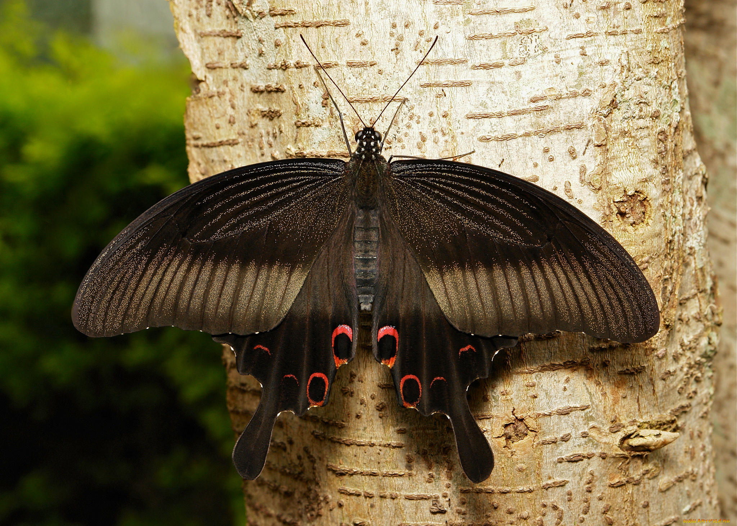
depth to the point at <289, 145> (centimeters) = 15.8
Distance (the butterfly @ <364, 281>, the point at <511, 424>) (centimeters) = 3.6
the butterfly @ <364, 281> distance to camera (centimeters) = 15.2
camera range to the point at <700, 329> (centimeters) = 16.2
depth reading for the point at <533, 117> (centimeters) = 14.7
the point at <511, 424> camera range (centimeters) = 14.9
